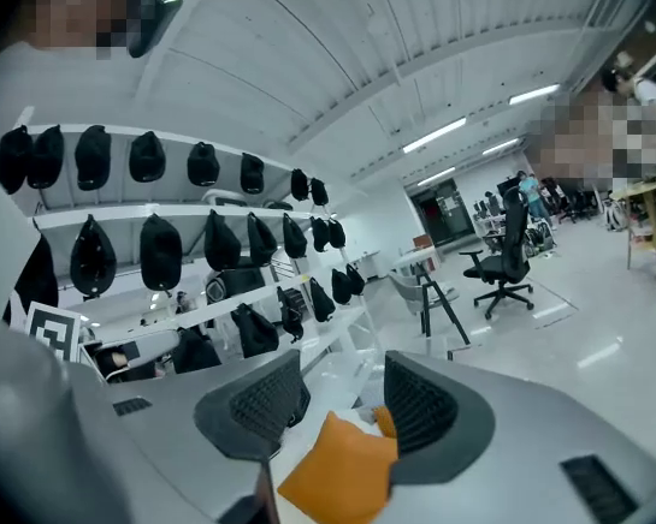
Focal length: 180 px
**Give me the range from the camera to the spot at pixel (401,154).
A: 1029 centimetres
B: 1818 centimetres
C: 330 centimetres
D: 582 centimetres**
C

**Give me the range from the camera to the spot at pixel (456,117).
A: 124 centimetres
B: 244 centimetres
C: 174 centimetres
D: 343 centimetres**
B

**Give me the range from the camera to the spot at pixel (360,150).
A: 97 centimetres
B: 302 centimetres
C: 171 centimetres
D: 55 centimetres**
B

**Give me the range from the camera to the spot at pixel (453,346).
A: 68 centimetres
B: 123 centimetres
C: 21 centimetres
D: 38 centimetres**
B

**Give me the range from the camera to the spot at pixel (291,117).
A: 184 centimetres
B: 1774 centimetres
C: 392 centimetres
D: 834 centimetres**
A

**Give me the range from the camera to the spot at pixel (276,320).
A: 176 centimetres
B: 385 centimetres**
B

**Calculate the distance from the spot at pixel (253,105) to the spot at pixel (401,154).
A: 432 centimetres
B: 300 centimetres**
B

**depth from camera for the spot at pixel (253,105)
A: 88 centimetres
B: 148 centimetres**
B

